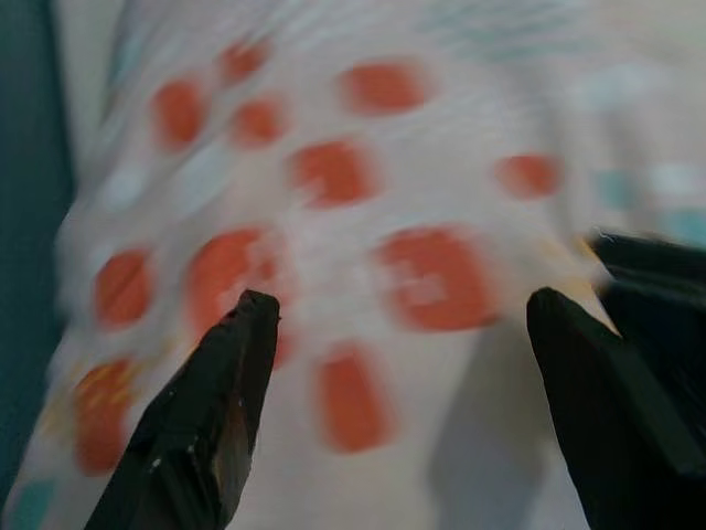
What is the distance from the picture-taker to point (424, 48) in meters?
0.15

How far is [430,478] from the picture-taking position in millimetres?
98

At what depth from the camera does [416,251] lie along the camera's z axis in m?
0.12

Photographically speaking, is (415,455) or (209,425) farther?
(415,455)

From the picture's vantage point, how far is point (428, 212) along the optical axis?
12.8cm

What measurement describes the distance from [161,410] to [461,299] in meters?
0.07

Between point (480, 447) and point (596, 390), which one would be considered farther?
point (480, 447)

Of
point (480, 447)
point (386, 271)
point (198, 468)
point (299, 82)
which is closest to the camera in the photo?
point (198, 468)

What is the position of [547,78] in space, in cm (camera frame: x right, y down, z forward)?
(6.3, -6.2, 14.8)

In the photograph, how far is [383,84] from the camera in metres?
0.15

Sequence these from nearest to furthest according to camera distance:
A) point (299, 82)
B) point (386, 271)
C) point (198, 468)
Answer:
point (198, 468), point (386, 271), point (299, 82)

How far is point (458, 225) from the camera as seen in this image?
0.411ft

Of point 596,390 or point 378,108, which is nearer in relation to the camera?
point 596,390

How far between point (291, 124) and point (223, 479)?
4.34 inches

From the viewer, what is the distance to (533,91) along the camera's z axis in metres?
0.15

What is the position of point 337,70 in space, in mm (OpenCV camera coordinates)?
(-7, -67, 153)

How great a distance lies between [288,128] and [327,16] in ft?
0.16

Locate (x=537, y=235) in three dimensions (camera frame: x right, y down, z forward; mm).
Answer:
(50, -8, 124)

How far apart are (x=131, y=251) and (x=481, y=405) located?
0.12 meters

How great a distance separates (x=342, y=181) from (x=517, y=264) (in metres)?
0.06

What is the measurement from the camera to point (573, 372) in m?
0.09

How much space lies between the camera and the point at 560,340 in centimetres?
9.0
